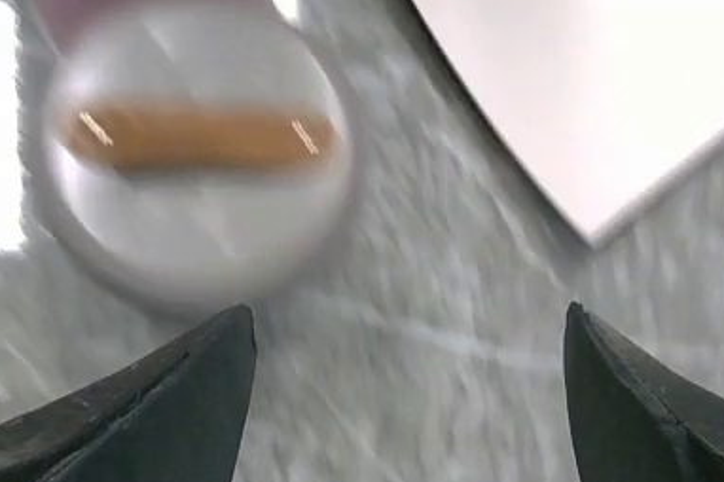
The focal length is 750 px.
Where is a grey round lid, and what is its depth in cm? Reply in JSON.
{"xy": [196, 241], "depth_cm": 22.8}
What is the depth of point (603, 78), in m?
0.455
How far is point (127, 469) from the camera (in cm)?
9.0
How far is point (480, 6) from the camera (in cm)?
43.5
